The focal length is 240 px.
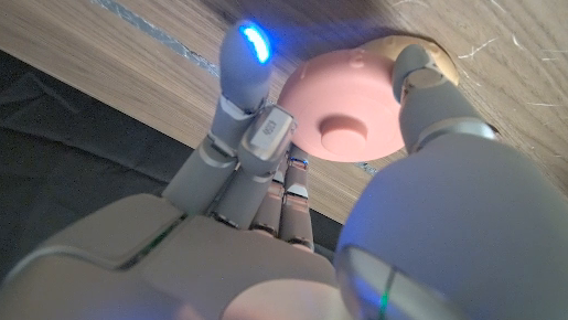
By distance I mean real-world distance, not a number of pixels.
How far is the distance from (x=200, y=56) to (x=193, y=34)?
25 mm

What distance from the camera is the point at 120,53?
11.32 inches

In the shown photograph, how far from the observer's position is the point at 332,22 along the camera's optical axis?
17.7 cm

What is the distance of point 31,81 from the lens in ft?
1.34

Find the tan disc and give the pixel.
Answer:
(436, 54)

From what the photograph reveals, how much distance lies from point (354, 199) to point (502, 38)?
32.5cm

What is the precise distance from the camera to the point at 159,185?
18.10 inches

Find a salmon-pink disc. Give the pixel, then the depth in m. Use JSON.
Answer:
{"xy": [349, 119], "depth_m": 0.130}

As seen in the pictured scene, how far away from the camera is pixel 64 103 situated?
0.42 metres

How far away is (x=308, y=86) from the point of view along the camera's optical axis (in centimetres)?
12.7

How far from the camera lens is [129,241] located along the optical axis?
0.06 metres

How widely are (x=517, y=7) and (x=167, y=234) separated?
198 millimetres

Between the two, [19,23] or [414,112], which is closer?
[414,112]

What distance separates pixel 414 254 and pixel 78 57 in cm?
42.7

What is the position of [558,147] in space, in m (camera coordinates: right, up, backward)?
(0.231, 0.009, -0.210)

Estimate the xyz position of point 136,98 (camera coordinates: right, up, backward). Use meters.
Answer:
(-0.225, 0.085, -0.374)

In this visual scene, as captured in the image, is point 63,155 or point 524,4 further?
point 63,155

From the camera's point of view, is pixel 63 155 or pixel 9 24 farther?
pixel 63 155

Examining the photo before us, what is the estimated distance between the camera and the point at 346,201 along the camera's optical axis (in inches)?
18.49
